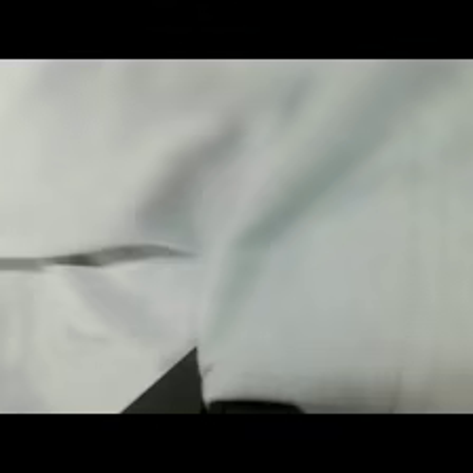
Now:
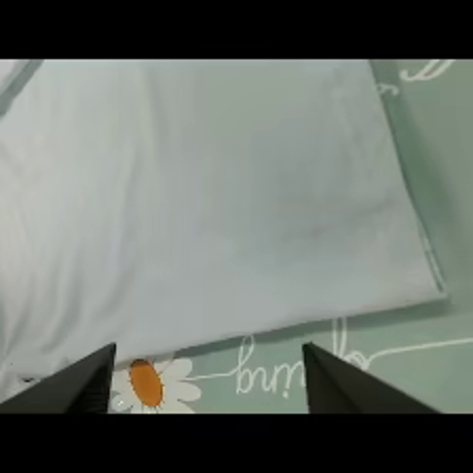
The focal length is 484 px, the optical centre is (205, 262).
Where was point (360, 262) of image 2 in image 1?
out of view
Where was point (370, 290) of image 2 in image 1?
out of view
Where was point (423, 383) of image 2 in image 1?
out of view
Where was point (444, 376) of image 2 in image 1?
out of view
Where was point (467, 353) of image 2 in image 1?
out of view
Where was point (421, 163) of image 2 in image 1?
out of view
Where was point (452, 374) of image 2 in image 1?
out of view
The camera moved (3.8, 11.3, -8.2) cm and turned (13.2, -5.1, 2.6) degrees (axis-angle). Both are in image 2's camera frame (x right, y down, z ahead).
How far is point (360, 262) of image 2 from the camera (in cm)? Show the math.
Match in image 1: out of view, so can't triangulate
Estimated depth ≈ 24.0 cm
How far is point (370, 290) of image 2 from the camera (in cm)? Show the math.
Match in image 1: out of view, so can't triangulate
Estimated depth ≈ 24.1 cm
